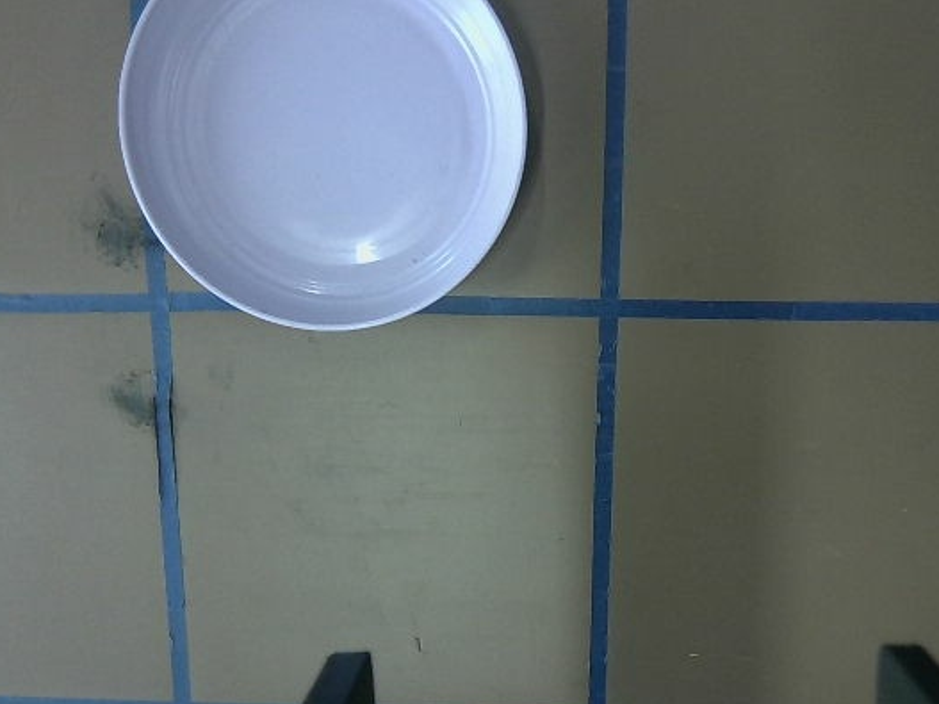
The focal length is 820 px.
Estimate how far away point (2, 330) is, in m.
0.44
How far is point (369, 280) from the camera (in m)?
0.43
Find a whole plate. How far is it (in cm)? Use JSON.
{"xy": [323, 118], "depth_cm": 41.9}
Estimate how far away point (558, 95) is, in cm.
41.8
